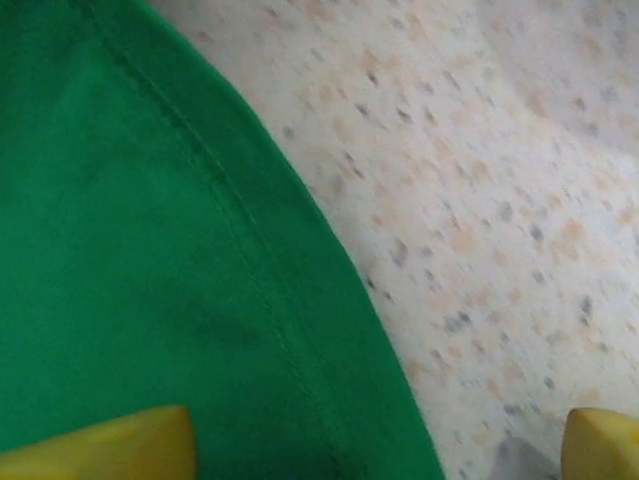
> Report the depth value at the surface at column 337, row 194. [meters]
It's roughly 0.120m from the lens.
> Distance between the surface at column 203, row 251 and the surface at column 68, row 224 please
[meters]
About 0.034m, straight-line.
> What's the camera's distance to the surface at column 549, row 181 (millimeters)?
Maybe 108mm.
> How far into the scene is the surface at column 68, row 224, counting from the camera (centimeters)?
I'd estimate 13.4cm.
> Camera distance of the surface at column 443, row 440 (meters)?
That's 0.110m.
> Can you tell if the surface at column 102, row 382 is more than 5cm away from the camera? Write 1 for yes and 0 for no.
1
